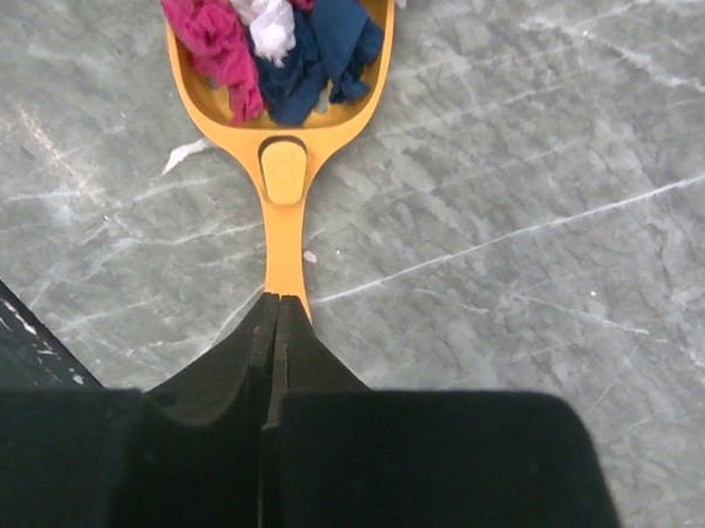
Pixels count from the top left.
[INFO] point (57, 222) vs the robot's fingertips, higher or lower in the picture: higher
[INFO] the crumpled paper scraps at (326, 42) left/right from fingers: 18 mm right
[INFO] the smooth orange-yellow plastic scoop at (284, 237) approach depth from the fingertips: 82 mm
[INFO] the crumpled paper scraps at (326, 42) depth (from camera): 235 mm
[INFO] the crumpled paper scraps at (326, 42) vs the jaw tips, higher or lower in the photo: higher
